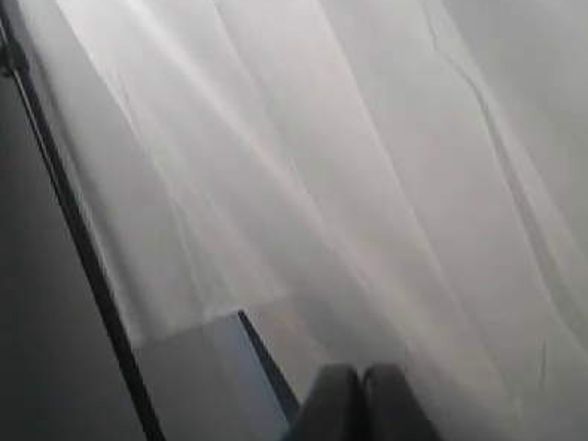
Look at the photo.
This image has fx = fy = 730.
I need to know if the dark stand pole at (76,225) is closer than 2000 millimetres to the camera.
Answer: yes
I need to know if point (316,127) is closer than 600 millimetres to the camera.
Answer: no
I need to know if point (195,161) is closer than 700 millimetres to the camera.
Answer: no
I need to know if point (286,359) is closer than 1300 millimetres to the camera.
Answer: yes
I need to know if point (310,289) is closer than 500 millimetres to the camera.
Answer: no
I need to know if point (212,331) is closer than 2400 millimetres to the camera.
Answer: yes
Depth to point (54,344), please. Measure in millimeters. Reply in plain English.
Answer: The distance between the lens and point (54,344) is 1029 millimetres.
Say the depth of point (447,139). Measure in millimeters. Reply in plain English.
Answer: The camera is separated from point (447,139) by 823 millimetres.
